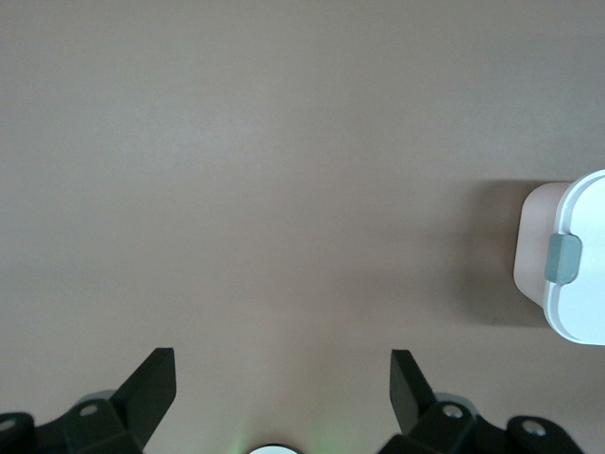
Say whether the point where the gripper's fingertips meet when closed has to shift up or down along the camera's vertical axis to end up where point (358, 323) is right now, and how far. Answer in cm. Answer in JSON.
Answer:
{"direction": "down", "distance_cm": 10.3}

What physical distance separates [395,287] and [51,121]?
2.153 ft

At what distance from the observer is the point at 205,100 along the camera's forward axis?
60.6 cm

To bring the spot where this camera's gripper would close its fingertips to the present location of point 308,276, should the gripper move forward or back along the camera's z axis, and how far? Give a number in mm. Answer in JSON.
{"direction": "forward", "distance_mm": 484}

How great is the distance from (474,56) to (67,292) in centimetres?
81.2

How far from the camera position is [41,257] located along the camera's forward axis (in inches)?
25.68

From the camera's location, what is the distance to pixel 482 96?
1.957ft

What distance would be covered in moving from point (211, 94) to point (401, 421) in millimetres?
588

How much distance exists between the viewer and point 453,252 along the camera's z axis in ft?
2.088

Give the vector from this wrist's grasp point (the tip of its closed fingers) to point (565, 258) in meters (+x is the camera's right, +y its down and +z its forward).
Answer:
(0.348, -0.026, 0.307)

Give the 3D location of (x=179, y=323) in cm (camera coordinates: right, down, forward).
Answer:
(-23.0, 16.7, 66.6)

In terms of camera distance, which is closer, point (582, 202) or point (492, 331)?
point (582, 202)

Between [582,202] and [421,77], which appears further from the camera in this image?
[421,77]

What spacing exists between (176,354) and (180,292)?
0.119 meters

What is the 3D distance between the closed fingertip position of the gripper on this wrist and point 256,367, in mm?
552

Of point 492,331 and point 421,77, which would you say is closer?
point 421,77

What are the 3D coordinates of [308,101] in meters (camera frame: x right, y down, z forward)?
(0.005, -0.213, 0.603)

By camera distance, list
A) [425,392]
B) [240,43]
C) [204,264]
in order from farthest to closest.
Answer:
[204,264], [240,43], [425,392]

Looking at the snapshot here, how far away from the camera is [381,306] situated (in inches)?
25.75

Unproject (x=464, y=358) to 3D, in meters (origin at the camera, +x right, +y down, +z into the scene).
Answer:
(0.291, 0.234, 0.666)

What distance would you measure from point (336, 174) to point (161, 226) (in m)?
0.317

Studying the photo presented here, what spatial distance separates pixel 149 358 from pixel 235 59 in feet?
1.854

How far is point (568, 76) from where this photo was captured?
589mm

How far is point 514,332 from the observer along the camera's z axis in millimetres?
656

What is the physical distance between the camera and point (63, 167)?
62.7 centimetres

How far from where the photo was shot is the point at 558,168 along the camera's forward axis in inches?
24.05

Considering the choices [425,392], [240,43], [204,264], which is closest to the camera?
[425,392]
